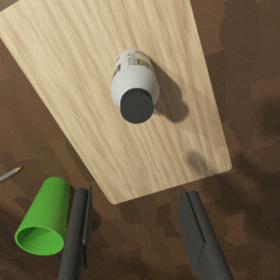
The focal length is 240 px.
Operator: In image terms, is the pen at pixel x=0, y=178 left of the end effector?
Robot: Yes
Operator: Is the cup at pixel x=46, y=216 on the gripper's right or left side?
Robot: left
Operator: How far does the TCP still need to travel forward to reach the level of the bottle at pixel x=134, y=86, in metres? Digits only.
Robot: 0.120
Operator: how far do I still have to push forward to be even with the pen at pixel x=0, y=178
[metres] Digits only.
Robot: 0.233
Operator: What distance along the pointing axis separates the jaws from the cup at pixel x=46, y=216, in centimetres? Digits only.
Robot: 14.3
